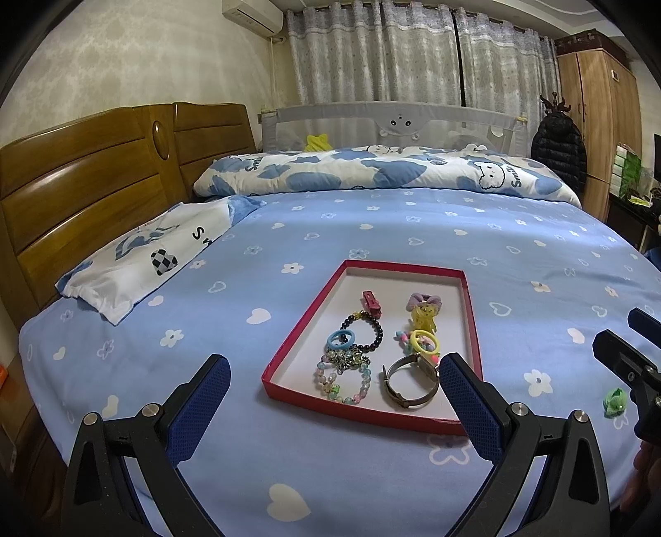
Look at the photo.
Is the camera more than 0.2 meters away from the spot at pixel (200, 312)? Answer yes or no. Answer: yes
